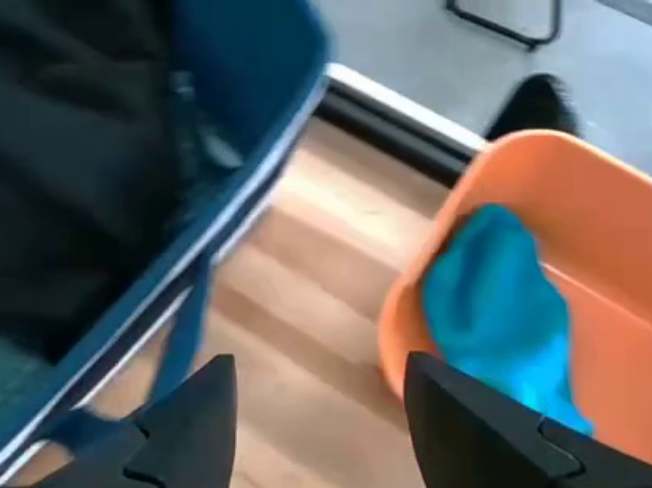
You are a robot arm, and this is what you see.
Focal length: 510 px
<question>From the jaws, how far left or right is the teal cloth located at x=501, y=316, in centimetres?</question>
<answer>The off-center distance of the teal cloth located at x=501, y=316 from the gripper centerline is 10.7 centimetres to the right.</answer>
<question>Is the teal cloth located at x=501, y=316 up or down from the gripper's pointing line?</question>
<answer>To aim directly at the teal cloth located at x=501, y=316, the end effector must shift, in its own frame, down.</answer>
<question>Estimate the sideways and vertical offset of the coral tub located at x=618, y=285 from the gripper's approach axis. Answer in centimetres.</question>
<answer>To center the coral tub located at x=618, y=285 on the tool axis, the gripper moves 17.6 centimetres to the right and 4.3 centimetres down.</answer>
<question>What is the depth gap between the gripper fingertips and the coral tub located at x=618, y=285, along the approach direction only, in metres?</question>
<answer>Along where the gripper points, the separation between its tips and the coral tub located at x=618, y=285 is 0.167 metres.</answer>
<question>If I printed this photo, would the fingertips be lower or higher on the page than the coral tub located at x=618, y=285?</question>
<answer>The fingertips are lower in the photo.</answer>
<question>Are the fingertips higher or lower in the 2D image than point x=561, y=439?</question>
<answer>The fingertips are higher in the 2D image.</answer>
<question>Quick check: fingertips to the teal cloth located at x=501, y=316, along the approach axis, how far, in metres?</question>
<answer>Depth-wise, along the approach, the teal cloth located at x=501, y=316 lies in front of the fingers by 0.153 metres.</answer>
